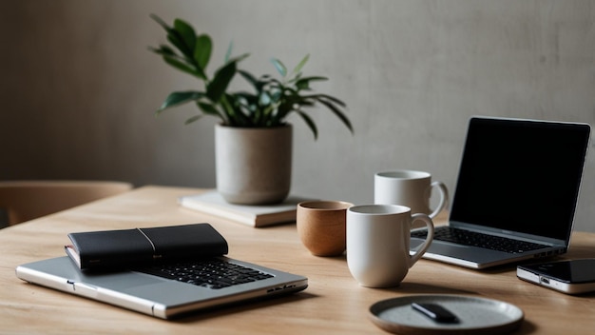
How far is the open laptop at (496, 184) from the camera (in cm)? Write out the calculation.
Edges: (519, 119), (489, 267)
Actual size ≈ 26.7 cm
Apparent size = sqrt((519 - 489)^2 + (267 - 119)^2) = 151 px
Focal length ≈ 790 px
Distance from the camera = focal length * actual size / apparent size = 790 * 26.7 / 151 = 139.7 cm
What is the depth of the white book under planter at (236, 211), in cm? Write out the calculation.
Edges: (180, 204), (296, 212)
Actual size ≈ 24.9 cm
Apparent size = sqrt((296 - 180)^2 + (212 - 204)^2) = 116 px
Distance from the camera = focal length * actual size / apparent size = 790 * 24.9 / 116 = 169.6 cm
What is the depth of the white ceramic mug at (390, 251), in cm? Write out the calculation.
Edges: (346, 239), (433, 239)
Actual size ≈ 12.3 cm
Apparent size = 433 - 346 = 87 px
Distance from the camera = focal length * actual size / apparent size = 790 * 12.3 / 87 = 111.7 cm
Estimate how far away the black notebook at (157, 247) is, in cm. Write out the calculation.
Edges: (67, 253), (226, 241)
Actual size ≈ 24.6 cm
Apparent size = sqrt((226 - 67)^2 + (253 - 241)^2) = 159 px
Distance from the camera = focal length * actual size / apparent size = 790 * 24.6 / 159 = 122.2 cm
